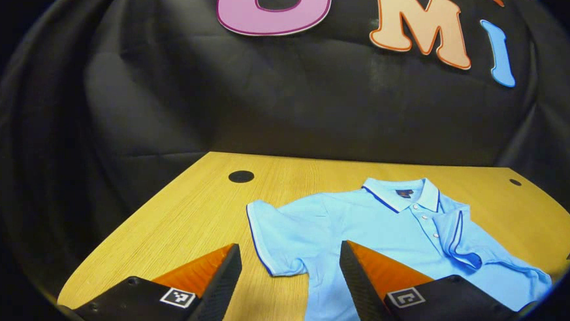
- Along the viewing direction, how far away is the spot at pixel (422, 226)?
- Around 0.256 metres
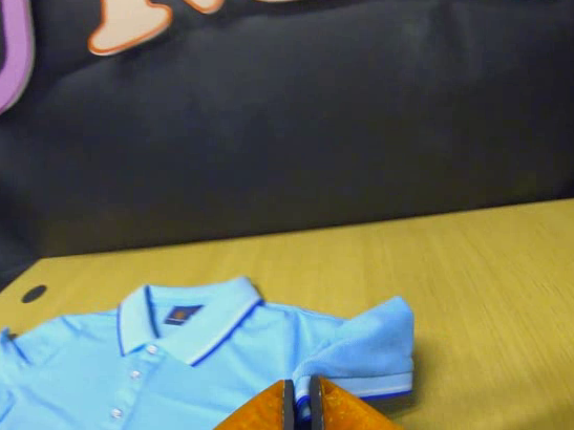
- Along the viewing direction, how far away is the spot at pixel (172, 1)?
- Around 0.327 metres
